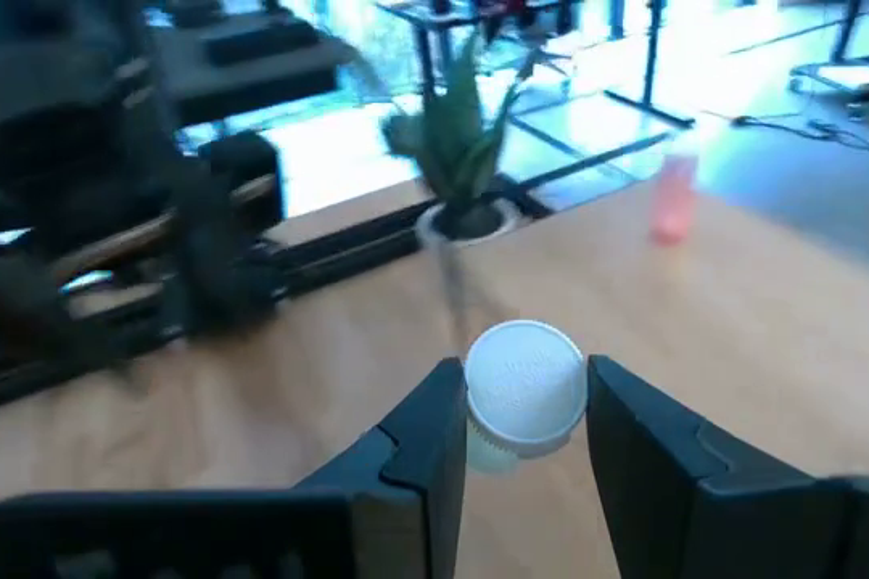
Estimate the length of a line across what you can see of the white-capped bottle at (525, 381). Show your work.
Real span ≈ 2.7 cm
Endpoints: (523, 320), (529, 458)
Apparent span = √((529 − 523)² + (458 − 320)²) = 138 px
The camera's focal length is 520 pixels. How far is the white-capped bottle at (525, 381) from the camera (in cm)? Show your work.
Distance from the camera = focal length × real span ÷ apparent span = 520 × 2.7 ÷ 138 = 10.2 cm
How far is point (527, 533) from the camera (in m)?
0.341
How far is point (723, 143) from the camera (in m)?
2.629
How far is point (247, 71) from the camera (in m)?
0.759
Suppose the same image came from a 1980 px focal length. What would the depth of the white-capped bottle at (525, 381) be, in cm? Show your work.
Distance from the camera = focal length × real span ÷ apparent span = 1980 × 2.7 ÷ 138 = 38.7 cm
